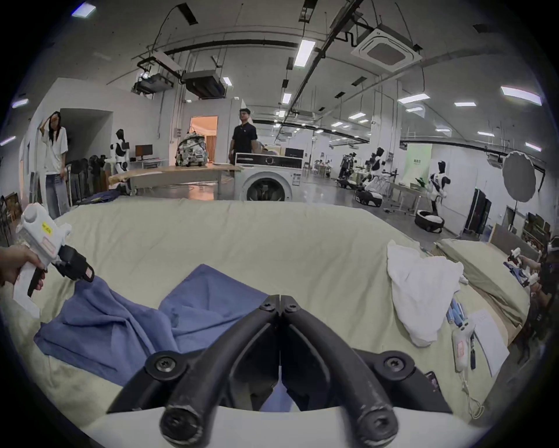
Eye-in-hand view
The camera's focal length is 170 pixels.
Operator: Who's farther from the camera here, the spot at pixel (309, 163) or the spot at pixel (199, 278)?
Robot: The spot at pixel (309, 163).
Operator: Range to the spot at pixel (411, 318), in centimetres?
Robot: ~21.9 cm.
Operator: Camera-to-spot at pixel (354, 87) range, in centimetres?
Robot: ~564.4 cm.
